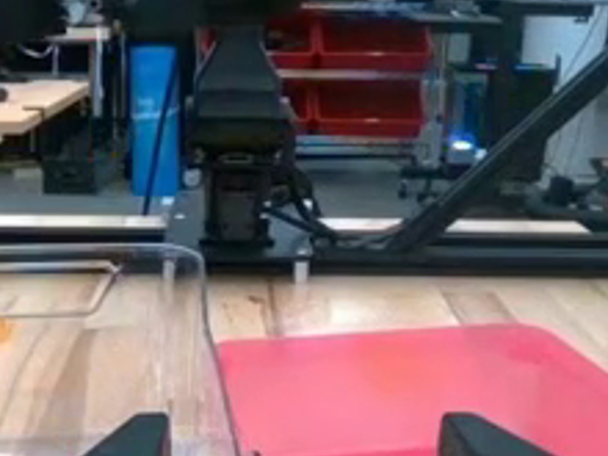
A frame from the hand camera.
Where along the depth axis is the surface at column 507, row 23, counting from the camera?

About 12 feet.

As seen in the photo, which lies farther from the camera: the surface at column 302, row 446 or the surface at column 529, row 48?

The surface at column 529, row 48.

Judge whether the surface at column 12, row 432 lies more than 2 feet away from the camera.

No.

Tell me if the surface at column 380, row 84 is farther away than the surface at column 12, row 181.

Yes.

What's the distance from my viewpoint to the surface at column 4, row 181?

About 9 feet.

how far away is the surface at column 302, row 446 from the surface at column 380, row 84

About 11 feet.

